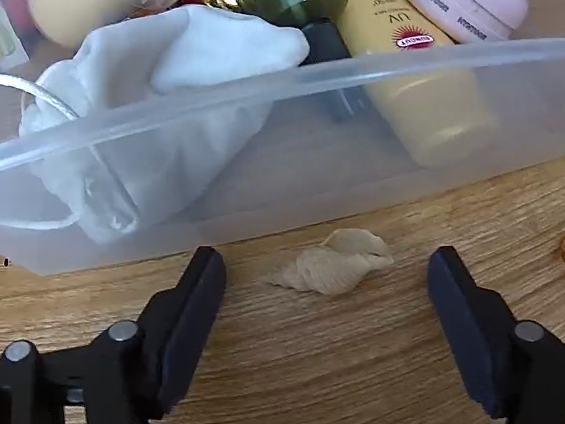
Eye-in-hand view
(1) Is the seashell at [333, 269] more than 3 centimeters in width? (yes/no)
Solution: no
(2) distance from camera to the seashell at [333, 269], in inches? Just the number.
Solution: 4.5
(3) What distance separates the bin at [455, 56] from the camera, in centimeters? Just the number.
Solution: 7.2
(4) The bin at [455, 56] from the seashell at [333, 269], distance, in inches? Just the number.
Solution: 2.9
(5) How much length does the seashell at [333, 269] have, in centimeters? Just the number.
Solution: 3.2
